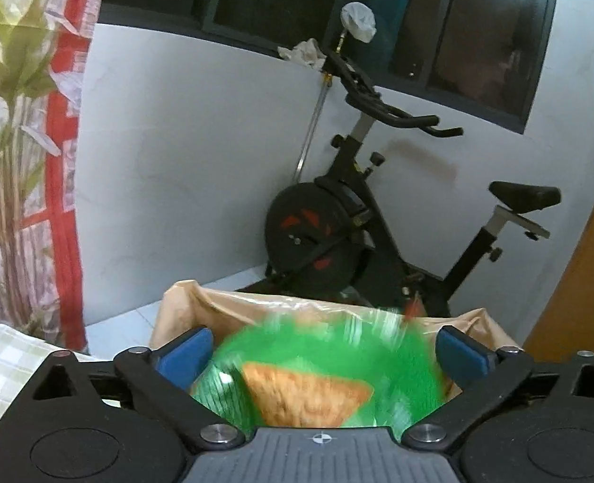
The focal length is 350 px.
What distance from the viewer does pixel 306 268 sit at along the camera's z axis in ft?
4.666

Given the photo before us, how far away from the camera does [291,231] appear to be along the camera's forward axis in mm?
1437

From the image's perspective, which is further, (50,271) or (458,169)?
(458,169)

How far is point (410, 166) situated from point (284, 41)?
0.773 metres

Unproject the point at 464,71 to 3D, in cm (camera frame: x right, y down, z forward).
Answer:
(68.6, -71.9, 123.9)

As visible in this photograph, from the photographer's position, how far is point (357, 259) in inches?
51.23

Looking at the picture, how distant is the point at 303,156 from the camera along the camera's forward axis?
1610 millimetres

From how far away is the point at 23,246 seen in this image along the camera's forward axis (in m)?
0.473

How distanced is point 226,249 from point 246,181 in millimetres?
302

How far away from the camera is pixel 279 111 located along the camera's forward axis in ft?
4.562

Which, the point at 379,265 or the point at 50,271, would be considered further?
the point at 379,265

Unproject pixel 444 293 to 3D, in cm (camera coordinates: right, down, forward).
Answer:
(49.4, 17.5, 111.0)

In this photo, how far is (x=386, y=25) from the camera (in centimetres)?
146.8

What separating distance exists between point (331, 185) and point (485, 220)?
0.601m

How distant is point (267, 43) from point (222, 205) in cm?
68.7

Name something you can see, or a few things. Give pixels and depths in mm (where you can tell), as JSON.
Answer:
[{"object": "blurred green crisp packet", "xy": [320, 374]}, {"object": "brown paper bag", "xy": [178, 304], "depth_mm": 247}]

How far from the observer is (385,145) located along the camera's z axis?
4.616 ft

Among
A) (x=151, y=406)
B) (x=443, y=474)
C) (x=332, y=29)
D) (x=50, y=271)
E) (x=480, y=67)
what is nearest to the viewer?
(x=443, y=474)
